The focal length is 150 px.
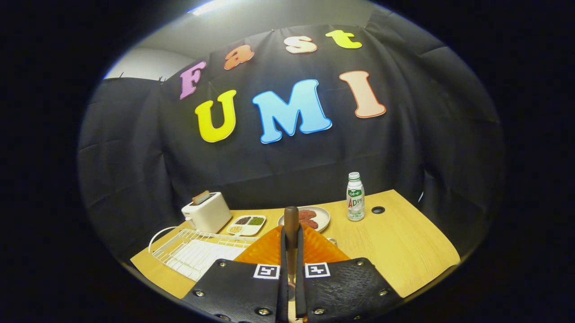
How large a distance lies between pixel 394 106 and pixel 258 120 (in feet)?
2.206

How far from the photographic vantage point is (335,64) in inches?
20.91

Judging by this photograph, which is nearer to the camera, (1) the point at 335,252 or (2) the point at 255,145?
(1) the point at 335,252

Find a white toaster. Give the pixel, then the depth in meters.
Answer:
(207,211), 0.506 meters

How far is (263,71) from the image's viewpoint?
59.4 cm

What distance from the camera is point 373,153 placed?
0.596 metres

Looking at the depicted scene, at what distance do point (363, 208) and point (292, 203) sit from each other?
36.3cm

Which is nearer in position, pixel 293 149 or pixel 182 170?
pixel 293 149

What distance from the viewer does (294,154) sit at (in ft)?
2.159

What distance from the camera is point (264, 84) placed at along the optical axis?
0.610m

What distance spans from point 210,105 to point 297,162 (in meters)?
0.603

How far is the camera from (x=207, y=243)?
414mm

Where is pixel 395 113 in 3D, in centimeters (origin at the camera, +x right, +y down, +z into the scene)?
(50.2, -29.8, 53.4)

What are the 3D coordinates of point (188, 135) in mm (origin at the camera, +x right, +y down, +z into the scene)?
(-628, -225, 719)

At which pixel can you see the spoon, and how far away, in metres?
(291, 217), 0.121 metres

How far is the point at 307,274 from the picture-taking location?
58mm

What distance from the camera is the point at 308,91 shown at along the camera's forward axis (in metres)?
0.588

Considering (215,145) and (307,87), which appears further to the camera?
(215,145)

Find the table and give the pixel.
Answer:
(404, 251)

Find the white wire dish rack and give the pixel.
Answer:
(193, 251)

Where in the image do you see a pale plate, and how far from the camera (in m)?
(316,218), 0.533 m

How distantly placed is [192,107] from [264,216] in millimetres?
837

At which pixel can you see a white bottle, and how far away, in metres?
[355, 197], 0.426 metres
